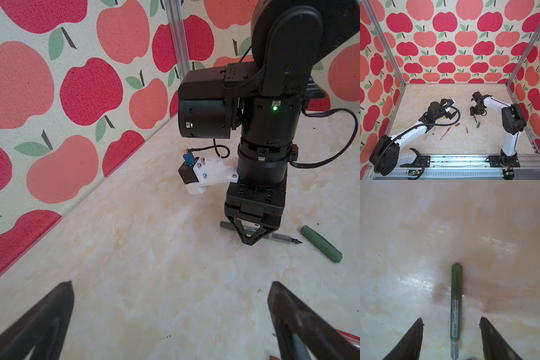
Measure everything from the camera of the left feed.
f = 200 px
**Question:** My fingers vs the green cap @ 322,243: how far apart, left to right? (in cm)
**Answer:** right 22.1 cm

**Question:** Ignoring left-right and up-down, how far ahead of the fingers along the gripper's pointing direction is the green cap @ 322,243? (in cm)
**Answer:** 15.3 cm

